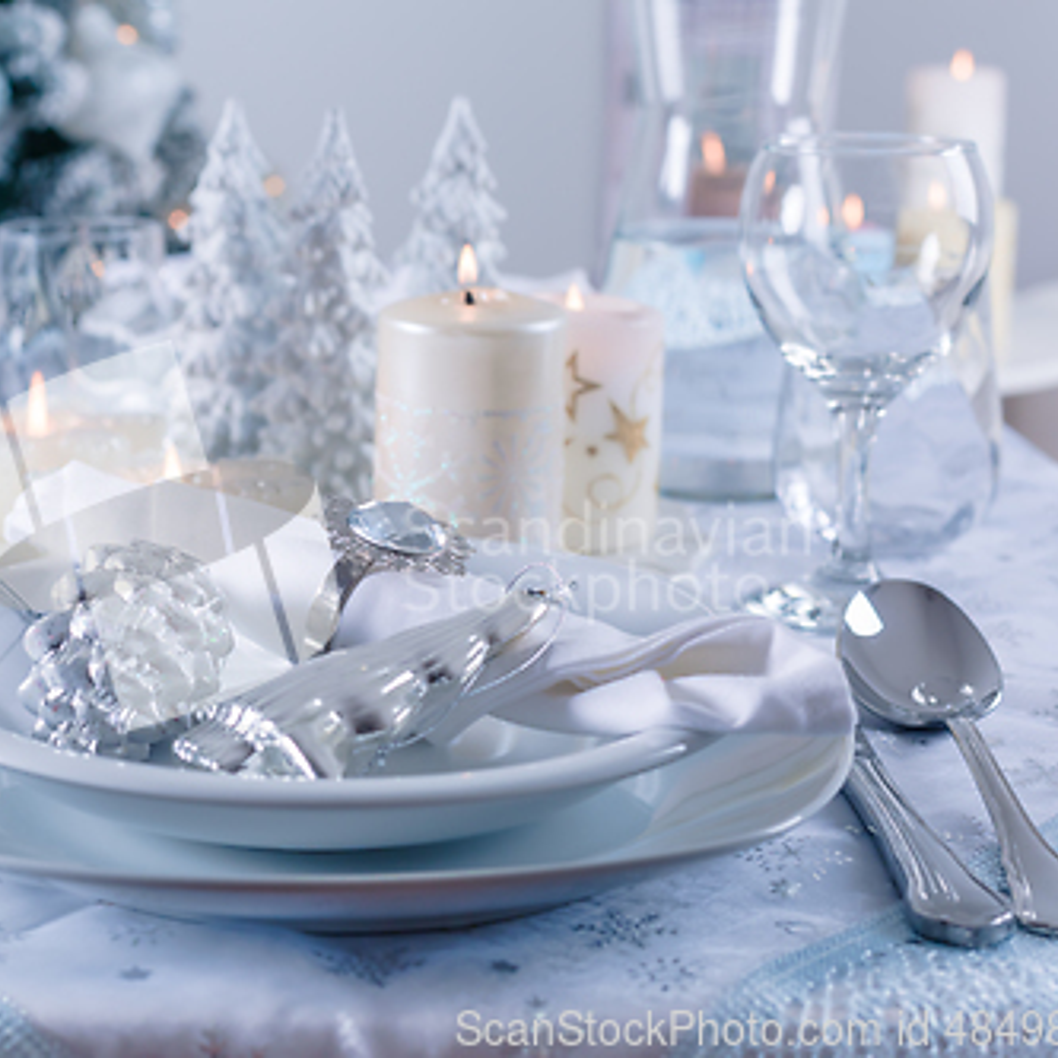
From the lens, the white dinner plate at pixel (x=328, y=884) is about 55.3 cm away.
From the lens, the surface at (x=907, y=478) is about 94.0 cm away.
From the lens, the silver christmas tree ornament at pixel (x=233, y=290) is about 96.3 cm away.
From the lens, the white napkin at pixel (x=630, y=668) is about 63.1 cm away.
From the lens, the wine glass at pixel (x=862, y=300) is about 79.7 cm away.
